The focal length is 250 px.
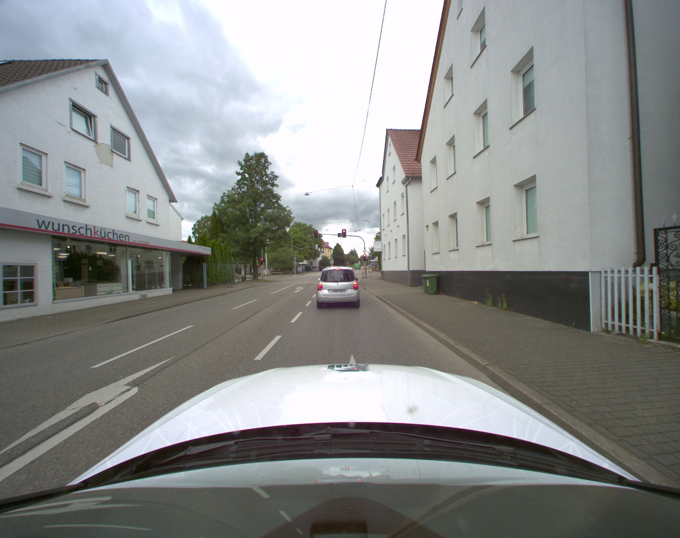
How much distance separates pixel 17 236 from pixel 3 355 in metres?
6.04

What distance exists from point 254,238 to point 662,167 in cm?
3088

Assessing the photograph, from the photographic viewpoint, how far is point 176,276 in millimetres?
21030

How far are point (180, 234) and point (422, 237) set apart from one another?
35.7 meters

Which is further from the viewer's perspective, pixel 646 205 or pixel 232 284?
pixel 232 284

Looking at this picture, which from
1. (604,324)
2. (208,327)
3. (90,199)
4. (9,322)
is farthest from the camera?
(90,199)

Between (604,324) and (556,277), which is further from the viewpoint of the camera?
(556,277)

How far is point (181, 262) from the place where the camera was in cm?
2129

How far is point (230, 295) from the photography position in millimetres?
17163

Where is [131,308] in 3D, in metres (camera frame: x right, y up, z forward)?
(-9.18, -1.75, 10.96)

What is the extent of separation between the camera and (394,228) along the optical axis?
20.6 meters

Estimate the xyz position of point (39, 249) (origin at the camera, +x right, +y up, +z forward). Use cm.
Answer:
(-1117, 64, 931)

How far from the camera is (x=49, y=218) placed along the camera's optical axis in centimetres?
918

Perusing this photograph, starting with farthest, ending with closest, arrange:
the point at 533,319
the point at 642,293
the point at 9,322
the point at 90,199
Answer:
the point at 90,199 → the point at 9,322 → the point at 533,319 → the point at 642,293

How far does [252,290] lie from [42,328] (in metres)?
12.4

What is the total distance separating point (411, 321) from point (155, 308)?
430 inches

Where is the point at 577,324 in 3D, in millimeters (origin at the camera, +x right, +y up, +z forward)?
(4731, -1142, 5162)

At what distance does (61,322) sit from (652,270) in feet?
49.0

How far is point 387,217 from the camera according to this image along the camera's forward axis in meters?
23.3

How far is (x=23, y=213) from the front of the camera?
835 cm

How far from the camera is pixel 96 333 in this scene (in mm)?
6914

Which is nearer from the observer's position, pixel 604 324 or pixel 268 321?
pixel 604 324

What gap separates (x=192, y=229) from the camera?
62.4 meters
